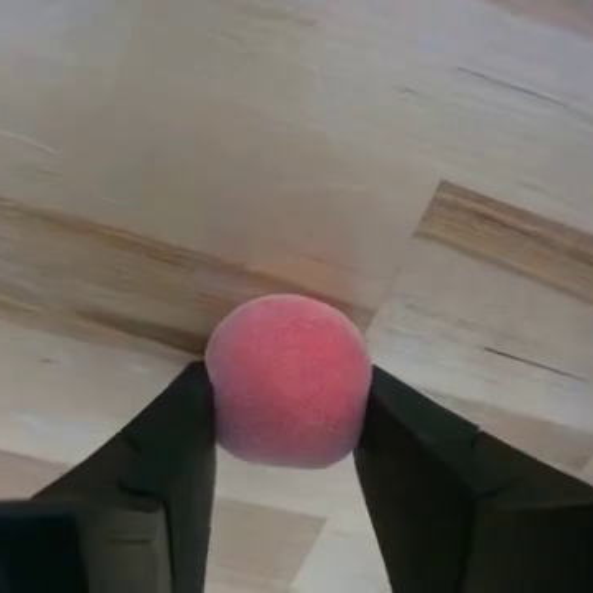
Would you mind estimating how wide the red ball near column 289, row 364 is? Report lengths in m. approx. 0.027 meters
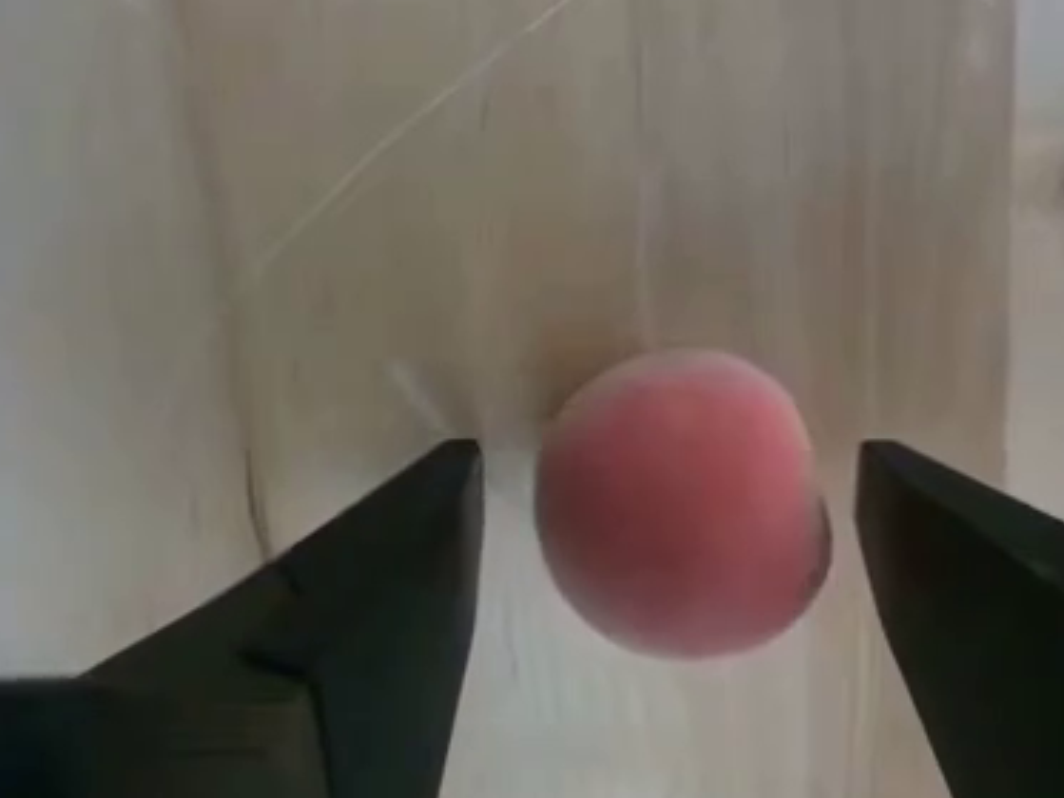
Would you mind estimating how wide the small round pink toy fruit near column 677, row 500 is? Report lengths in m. approx. 0.029 meters
